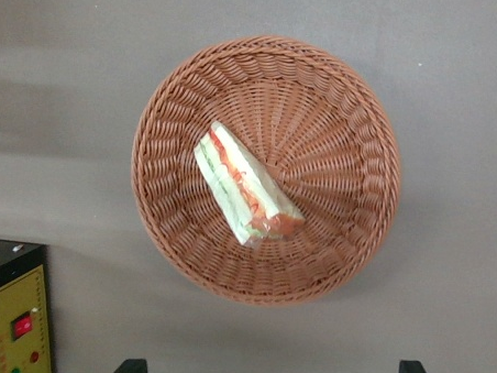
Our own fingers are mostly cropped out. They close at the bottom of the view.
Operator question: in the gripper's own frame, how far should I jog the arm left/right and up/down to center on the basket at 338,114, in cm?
The gripper should go 4.7 cm right and 12.7 cm up.
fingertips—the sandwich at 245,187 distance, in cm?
27.6 cm from the fingertips.
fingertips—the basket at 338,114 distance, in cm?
37.1 cm from the fingertips.
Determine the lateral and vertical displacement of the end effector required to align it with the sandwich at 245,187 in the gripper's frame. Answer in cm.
Shift 4.8 cm left and 5.1 cm up.
